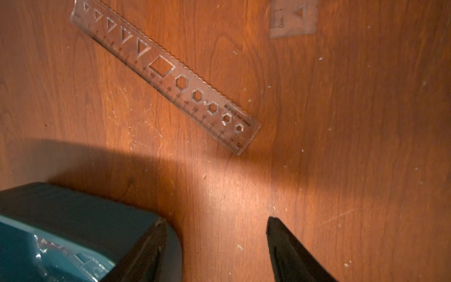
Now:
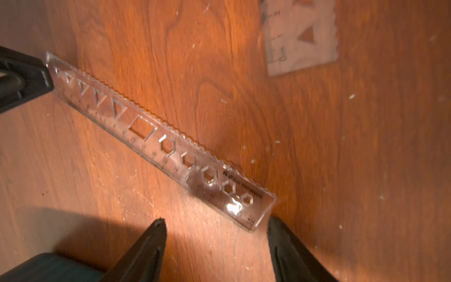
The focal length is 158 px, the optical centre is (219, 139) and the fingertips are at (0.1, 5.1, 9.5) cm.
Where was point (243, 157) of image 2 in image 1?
[243, 97]
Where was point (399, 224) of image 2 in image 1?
[338, 147]
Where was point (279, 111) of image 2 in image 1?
[273, 64]
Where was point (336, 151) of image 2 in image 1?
[306, 96]
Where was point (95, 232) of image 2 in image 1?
[99, 162]
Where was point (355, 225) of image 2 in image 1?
[312, 149]
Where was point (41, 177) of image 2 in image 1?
[47, 108]
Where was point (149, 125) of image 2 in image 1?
[168, 64]
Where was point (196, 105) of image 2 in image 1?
[213, 53]
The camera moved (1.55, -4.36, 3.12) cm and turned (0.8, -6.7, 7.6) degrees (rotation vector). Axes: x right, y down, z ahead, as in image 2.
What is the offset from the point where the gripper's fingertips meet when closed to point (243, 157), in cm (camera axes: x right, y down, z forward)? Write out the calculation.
Match in image 1: (243, 97)
Lens distortion: small, but non-square pixels can throw off triangulation
Estimated depth: about 9.5 cm
Right of the camera = (x - centre x) * depth / focal length = (243 - 219) * 9.5 / 158 = 1.4 cm
Down from the camera = (y - centre y) * depth / focal length = (157 - 139) * 9.5 / 158 = 1.1 cm
From the fingertips = (right, down, depth) - fingertips = (1.4, 1.1, 9.5) - (0.1, 5.1, 9.5) = (1.3, -4.0, 0.0) cm
Between the fingers? no
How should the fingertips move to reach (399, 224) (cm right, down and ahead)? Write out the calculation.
Match in image 1: (338, 147)
Lens distortion: small
Corrected for the turn = (338, 147) rotated by (-0.8, 6.7, -7.6) degrees = (370, 131)
Parallax in y = 131 - 224 = -93 px
Pixels from centre = 131 - 139 = -8 px
Depth = (focal length * move down - pixels from centre * move ahead) / parallax = (158 * (-4.36) - (-8) * 3.12) / (-93) = (-688.88 - (-24.96)) / (-93) = -663.92 / (-93) = 7.1 cm
Right of the camera: about 8.2 cm
Down from the camera: about 3.6 cm
From the fingertips = (right, down, depth) - fingertips = (8.2, 3.6, 7.1) - (0.1, 5.1, 9.5) = (8.1, -1.5, -2.4) cm
Between the fingers? no
